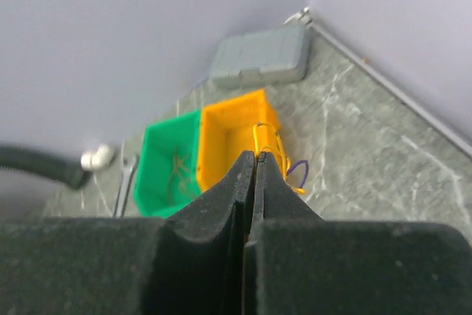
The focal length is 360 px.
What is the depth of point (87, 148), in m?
0.78
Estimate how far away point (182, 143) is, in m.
0.69
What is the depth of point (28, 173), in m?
0.71
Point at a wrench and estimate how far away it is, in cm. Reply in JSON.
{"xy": [128, 162], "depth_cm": 75.0}
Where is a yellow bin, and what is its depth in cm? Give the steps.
Pixel: (231, 117)
Opposite edges: (198, 147), (276, 131)
Size in the image = sqrt((276 - 198)^2 + (147 - 131)^2) = 80 px
Real size ≈ 12.9 cm
Depth = focal length * real size / size in the image = 360 * 12.9 / 80 = 58.0 cm
